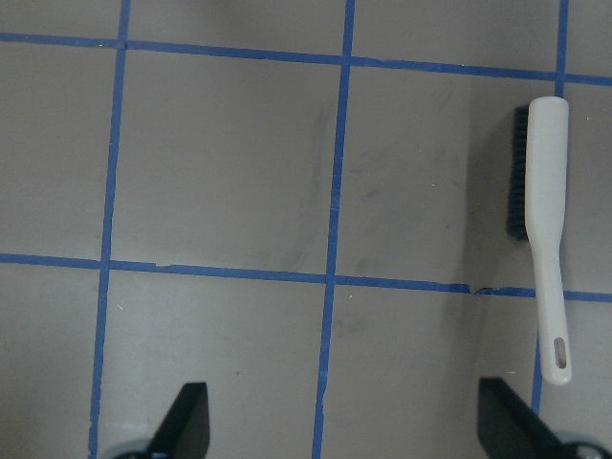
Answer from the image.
L/R of the handle at pixel [556, 360] w.r.t. gripper: Right
the handle at pixel [556, 360] offset from the fingertips along pointing direction: 23.9 cm
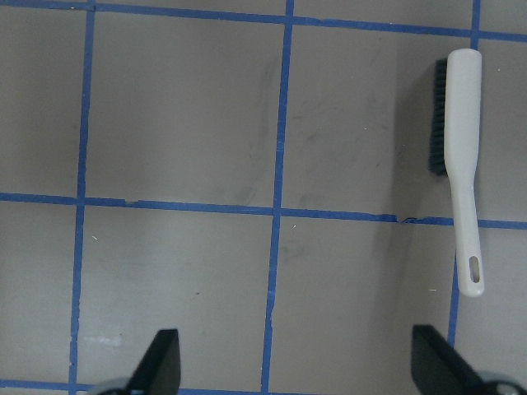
L/R of the handle at pixel [471, 283] w.r.t. gripper: Right
the handle at pixel [471, 283] offset from the fingertips along pointing direction: 23.7 cm
